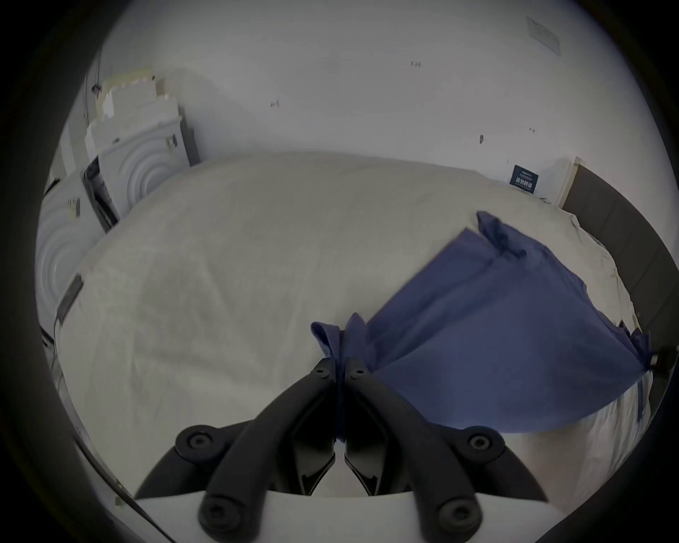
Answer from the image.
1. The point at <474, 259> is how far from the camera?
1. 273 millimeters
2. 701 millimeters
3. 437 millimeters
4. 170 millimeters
1
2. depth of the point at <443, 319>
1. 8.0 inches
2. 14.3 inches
1
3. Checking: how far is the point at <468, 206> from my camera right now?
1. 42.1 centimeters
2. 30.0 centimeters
1
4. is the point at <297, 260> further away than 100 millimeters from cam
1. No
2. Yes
2
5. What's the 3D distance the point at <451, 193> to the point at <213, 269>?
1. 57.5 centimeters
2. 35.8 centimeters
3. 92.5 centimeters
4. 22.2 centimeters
1
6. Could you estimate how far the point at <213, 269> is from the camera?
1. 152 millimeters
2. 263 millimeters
2
